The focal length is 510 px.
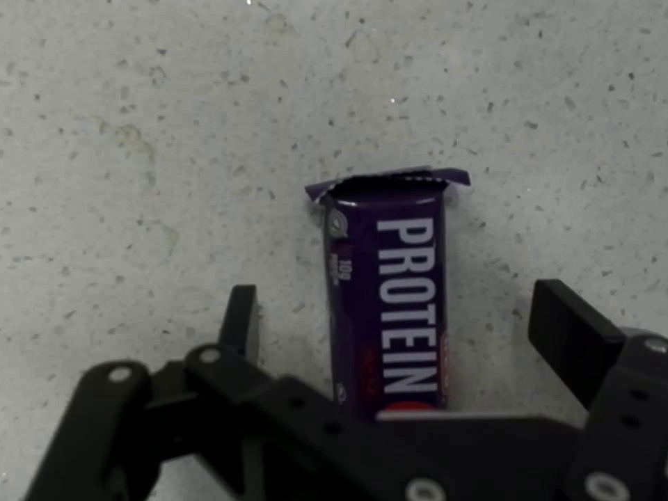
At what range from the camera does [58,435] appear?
8.5 cm

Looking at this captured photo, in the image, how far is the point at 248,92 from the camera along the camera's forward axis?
0.165m

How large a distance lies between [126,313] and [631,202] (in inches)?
6.95

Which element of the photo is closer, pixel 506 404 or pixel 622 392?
pixel 622 392

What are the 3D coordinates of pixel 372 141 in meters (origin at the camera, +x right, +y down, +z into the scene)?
(0.013, -0.036, 0.169)

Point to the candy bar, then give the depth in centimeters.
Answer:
(355, 298), 16.1 centimeters

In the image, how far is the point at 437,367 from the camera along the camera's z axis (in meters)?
0.165

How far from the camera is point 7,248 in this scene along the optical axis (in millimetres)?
170

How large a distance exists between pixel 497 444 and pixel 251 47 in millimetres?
134

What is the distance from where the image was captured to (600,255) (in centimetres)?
18.0

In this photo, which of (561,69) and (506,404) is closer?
(561,69)

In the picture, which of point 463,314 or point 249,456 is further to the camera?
point 463,314

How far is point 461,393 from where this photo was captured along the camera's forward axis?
187 mm

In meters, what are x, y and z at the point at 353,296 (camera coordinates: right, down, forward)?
(0.006, 0.015, 0.161)

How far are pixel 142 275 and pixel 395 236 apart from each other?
0.088 meters

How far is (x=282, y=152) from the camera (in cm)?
16.9

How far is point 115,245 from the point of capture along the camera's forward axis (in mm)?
171

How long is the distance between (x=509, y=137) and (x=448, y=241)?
0.039 meters
